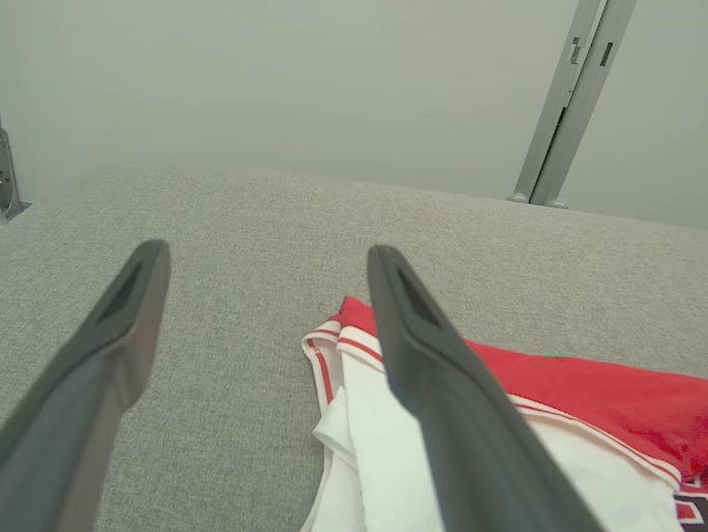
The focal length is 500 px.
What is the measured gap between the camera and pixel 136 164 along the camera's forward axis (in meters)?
0.52

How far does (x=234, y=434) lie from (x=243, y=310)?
91 millimetres

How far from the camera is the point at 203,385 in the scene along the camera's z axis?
266 mm

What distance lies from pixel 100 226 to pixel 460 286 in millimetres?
289

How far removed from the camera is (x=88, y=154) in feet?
2.88

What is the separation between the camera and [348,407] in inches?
9.84

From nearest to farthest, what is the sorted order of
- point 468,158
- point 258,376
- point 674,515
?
point 674,515, point 258,376, point 468,158

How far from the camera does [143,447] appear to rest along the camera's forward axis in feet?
0.76

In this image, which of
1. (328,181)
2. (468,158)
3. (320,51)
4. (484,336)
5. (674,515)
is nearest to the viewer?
(674,515)

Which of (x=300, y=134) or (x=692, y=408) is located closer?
(x=692, y=408)

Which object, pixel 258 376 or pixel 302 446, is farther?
pixel 258 376

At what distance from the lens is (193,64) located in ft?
2.63

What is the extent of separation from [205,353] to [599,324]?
0.870 feet

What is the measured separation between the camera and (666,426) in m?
0.28

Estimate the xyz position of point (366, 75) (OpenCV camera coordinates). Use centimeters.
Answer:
(2.0, -31.7, 83.2)

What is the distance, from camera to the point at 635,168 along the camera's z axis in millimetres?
930

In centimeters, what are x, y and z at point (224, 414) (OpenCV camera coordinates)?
(-6.7, 7.8, 25.5)

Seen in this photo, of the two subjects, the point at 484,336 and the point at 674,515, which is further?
the point at 484,336

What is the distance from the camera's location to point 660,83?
855 mm

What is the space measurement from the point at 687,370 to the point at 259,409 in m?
0.27

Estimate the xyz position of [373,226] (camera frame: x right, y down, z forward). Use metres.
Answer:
(0.016, -0.035, 0.443)

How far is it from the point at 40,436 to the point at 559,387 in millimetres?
278

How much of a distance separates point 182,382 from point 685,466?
0.25 meters
